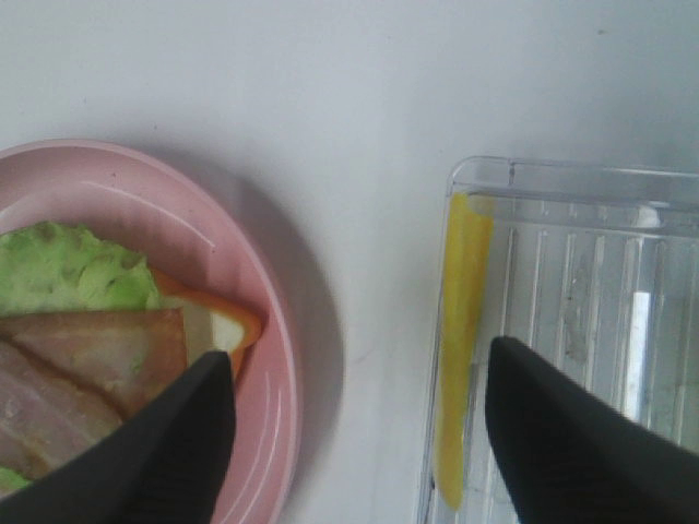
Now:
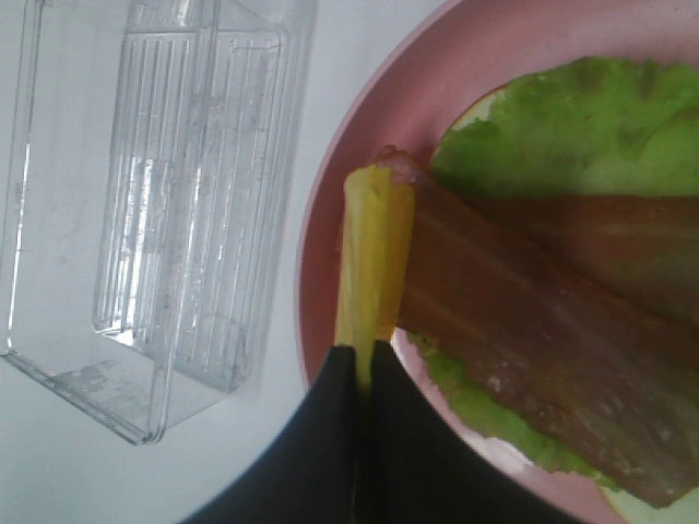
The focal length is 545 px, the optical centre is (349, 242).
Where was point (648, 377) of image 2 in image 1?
[75, 427]
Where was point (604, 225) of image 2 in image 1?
[58, 331]
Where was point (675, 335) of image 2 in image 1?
[93, 398]
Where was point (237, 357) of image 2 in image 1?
out of view
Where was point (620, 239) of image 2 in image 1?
[67, 340]
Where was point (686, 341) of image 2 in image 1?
[98, 400]
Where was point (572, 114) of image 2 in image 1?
[39, 257]
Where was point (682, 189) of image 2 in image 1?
[96, 306]
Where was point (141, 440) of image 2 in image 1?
out of view
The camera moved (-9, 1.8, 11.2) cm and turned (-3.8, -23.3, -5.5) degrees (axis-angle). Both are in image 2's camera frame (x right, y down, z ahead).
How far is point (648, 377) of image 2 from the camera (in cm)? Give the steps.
Same point in image 1: (75, 427)
Lens distortion: small
With the camera's turn undone = (75, 427) rotated by (3.8, 23.3, 5.5) degrees = (307, 356)
Disparity in x = 307 - 648 = -341 px
Pixels from centre = 307 - 349 = -42 px
Depth = (focal length * move right - pixels from centre * move ahead) / disparity = (545 * (-9) - (-42) * 11.2) / (-341) = (-4905 - (-470.4)) / (-341) = -4434.6 / (-341) = 13.0 cm
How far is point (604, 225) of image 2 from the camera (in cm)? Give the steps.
Same point in image 1: (58, 331)
Lens distortion: small
With the camera's turn undone = (58, 331) rotated by (3.8, 23.3, 5.5) degrees = (300, 271)
Disparity in x = 300 - 604 = -304 px
Pixels from centre = 300 - 349 = -49 px
Depth = (focal length * move right - pixels from centre * move ahead) / disparity = (545 * (-9) - (-49) * 11.2) / (-304) = (-4905 - (-548.8)) / (-304) = -4356.2 / (-304) = 14.3 cm
